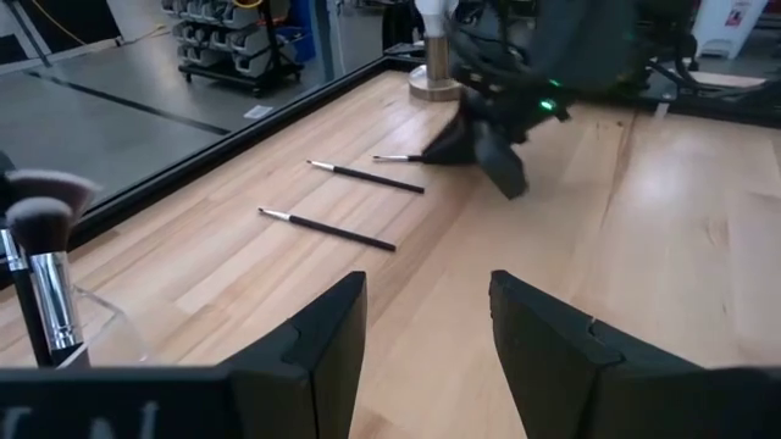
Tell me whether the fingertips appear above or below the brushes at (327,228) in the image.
Below.
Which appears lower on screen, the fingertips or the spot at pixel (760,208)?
The fingertips.
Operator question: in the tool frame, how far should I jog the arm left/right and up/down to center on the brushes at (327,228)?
2.7 in left; 2.7 in down.
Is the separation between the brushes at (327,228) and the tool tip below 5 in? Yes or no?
No.
